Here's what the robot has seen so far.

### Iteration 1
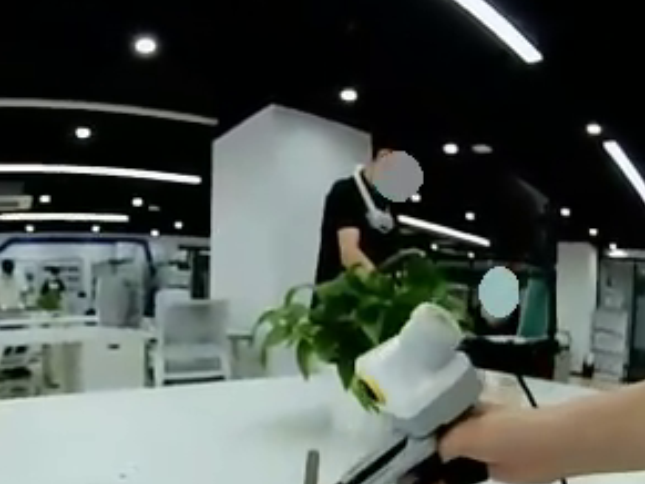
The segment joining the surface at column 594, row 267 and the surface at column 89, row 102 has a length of 18.7 ft.

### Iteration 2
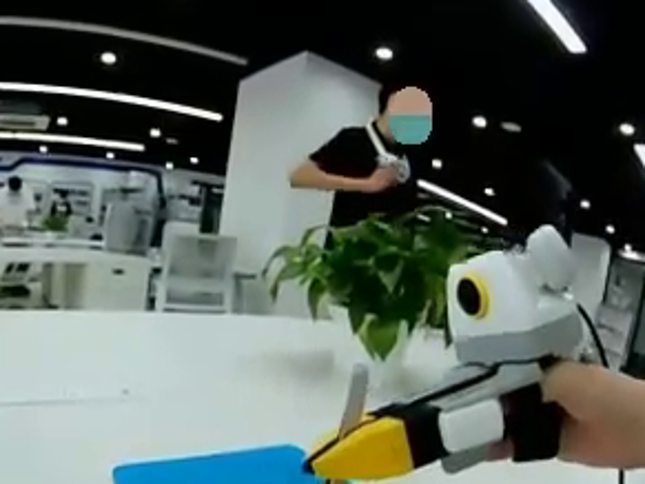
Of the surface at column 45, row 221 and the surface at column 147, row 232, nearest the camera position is the surface at column 147, row 232.
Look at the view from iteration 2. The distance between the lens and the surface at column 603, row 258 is 17.1 ft.
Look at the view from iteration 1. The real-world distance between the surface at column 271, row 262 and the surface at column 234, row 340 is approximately 2.0 ft.
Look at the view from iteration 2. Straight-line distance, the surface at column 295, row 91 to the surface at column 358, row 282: 9.5 ft.
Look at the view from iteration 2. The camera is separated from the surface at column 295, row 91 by 11.2 ft.
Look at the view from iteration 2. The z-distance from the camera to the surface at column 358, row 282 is 2.6 ft.
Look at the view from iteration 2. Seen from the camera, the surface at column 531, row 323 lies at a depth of 0.8 ft.
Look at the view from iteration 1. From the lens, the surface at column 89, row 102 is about 11.0 ft away.
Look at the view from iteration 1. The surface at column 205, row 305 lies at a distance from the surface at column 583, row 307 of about 15.3 ft.
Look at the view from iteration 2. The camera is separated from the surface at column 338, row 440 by 0.7 ft.
